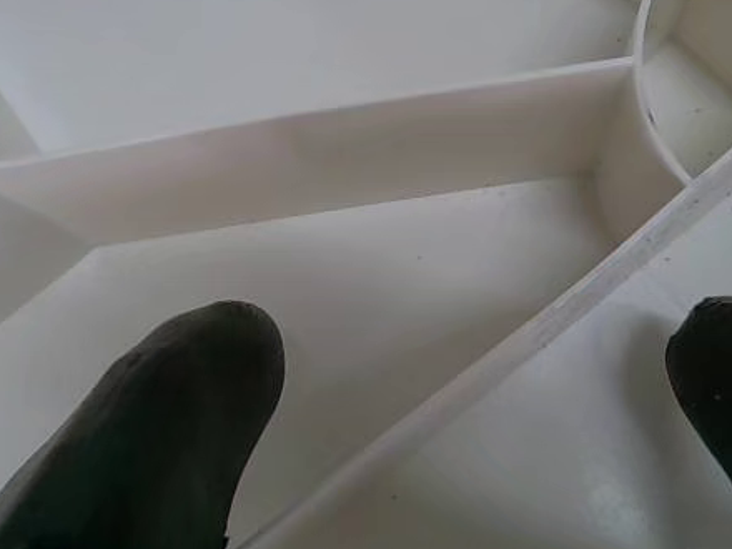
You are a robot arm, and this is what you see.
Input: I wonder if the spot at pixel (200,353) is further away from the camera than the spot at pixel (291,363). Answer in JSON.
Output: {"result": false}
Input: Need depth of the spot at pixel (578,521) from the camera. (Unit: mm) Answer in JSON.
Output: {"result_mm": 102}
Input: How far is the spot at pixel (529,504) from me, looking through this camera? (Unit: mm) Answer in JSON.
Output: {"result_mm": 104}
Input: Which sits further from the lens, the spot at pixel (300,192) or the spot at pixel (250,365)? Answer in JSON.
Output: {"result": "spot at pixel (300,192)"}
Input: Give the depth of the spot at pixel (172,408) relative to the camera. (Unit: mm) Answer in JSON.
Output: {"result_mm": 72}
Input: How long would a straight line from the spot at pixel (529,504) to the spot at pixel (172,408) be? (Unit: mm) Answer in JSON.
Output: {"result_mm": 61}
